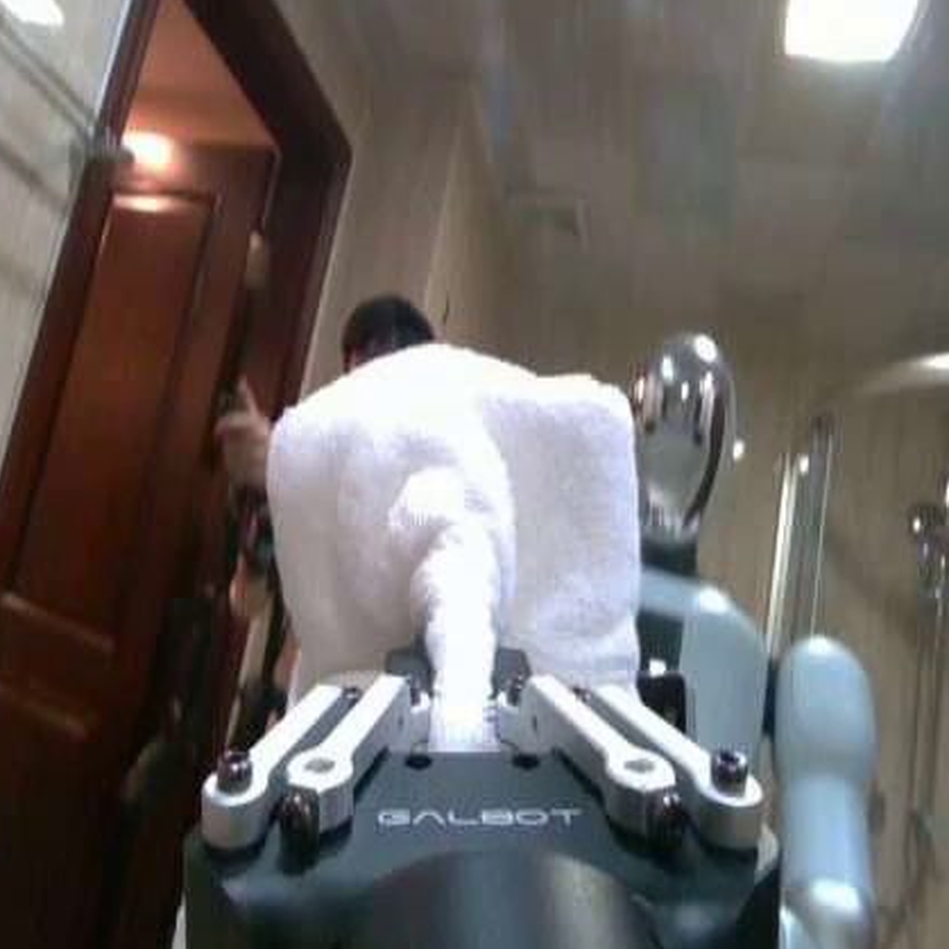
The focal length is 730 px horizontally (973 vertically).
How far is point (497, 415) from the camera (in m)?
0.208
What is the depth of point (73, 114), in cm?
111.7
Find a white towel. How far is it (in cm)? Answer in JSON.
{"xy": [451, 490], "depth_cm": 18.8}
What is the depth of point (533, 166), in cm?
218.3
